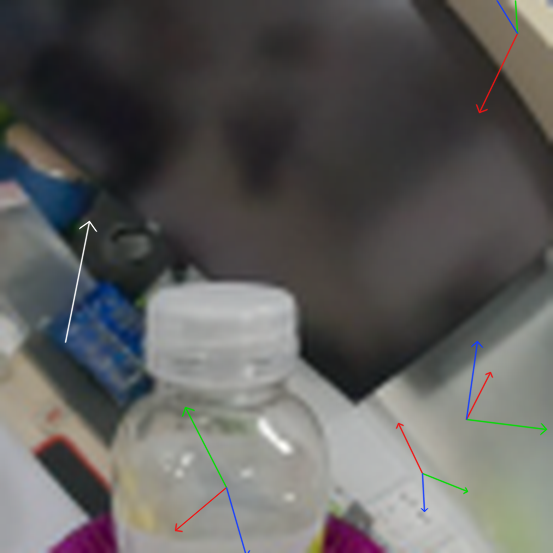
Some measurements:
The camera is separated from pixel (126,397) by 454 millimetres.
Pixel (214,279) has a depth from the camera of 469 millimetres.
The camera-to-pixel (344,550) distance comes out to 111 millimetres.
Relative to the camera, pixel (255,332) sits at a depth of 96 millimetres.
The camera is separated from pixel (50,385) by 426 millimetres.
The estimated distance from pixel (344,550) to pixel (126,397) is 379 millimetres.
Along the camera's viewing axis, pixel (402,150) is 418 millimetres out.
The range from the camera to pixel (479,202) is 436 millimetres.
